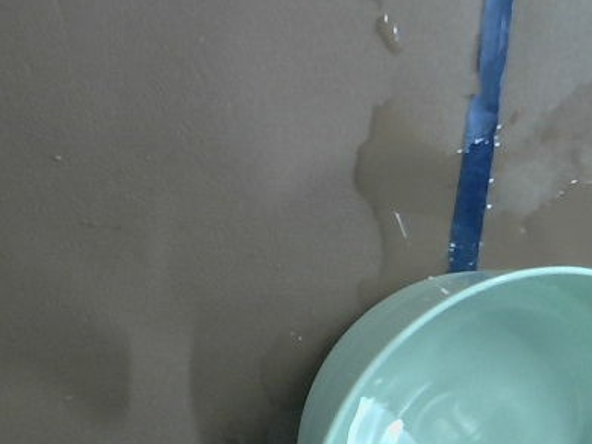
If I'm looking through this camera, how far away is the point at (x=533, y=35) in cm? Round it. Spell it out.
twenty centimetres
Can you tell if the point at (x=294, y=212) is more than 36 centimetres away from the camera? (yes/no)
no
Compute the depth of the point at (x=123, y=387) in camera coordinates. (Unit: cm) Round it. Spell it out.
nineteen centimetres
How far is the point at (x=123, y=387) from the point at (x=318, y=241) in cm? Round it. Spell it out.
six centimetres
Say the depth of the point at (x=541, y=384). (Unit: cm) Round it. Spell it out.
twenty-one centimetres
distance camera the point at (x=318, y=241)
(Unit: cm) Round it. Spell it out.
nineteen centimetres
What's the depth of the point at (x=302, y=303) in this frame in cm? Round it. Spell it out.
twenty centimetres
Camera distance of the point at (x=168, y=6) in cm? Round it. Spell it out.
seventeen centimetres
